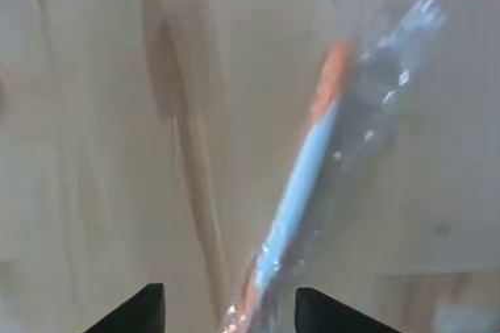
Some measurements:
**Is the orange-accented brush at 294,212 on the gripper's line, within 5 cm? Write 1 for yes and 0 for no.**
1

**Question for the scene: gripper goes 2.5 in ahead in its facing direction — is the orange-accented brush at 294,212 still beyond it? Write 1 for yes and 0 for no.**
0

